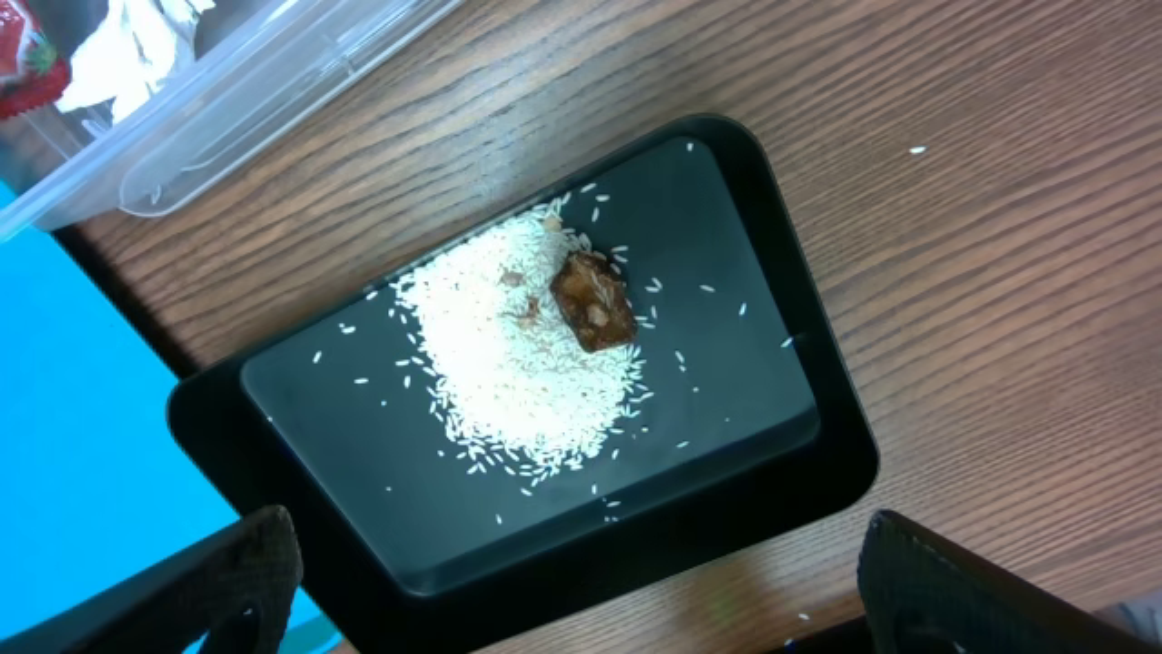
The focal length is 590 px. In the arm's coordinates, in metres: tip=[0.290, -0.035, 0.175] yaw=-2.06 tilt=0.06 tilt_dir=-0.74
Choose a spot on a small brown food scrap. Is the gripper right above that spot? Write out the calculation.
Small brown food scrap: pixel (587, 287)
Where the gripper would land: (572, 267)
Error right in the picture: about 0.006 m
Error up in the picture: about -0.008 m
Picture right, in the arm's axes = (cos(yaw), sin(yaw)) = (cos(-2.06), sin(-2.06)) = (-0.470, -0.883)
Picture up, in the arm's axes = (-sin(yaw), cos(yaw)) = (0.883, -0.470)
Move = error right * picture right + error up * picture up = 0.006 * (-0.470, -0.883) + (-0.008) * (0.883, -0.470) = (-0.010, -0.002) m
Goal = tip + move = (0.290, -0.035) + (-0.010, -0.002) = (0.280, -0.037) m
Length of the move = sqrt((-0.010)^2 + (-0.002)^2) = 0.010 m
Lined up (within 0.02 m)? 0.010 < 0.02, so yes
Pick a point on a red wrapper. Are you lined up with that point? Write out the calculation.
Red wrapper: pixel (33, 71)
Where the gripper would land: (572, 267)
Error right in the picture: about -0.198 m
Error up in the picture: about 0.076 m
Picture right, in the arm's axes = (cos(yaw), sin(yaw)) = (cos(-2.06), sin(-2.06)) = (-0.470, -0.883)
Picture up, in the arm's axes = (-sin(yaw), cos(yaw)) = (0.883, -0.470)
Move = error right * picture right + error up * picture up = -0.198 * (-0.470, -0.883) + 0.076 * (0.883, -0.470) = (0.160, 0.139) m
Goal = tip + move = (0.290, -0.035) + (0.160, 0.139) = (0.450, 0.104) m
Length of the move = sqrt(0.160^2 + 0.139^2) = 0.212 m
Lined up (within 0.02 m)? 0.212 >= 0.02, so no
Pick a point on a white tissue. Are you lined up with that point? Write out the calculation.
White tissue: pixel (135, 53)
Where the gripper would land: (572, 267)
Error right in the picture: about -0.160 m
Error up in the picture: about 0.083 m
Picture right, in the arm's axes = (cos(yaw), sin(yaw)) = (cos(-2.06), sin(-2.06)) = (-0.470, -0.883)
Picture up, in the arm's axes = (-sin(yaw), cos(yaw)) = (0.883, -0.470)
Move = error right * picture right + error up * picture up = -0.160 * (-0.470, -0.883) + 0.083 * (0.883, -0.470) = (0.148, 0.102) m
Goal = tip + move = (0.290, -0.035) + (0.148, 0.102) = (0.438, 0.067) m
Length of the move = sqrt(0.148^2 + 0.102^2) = 0.180 m
Lined up (within 0.02 m)? 0.180 >= 0.02, so no
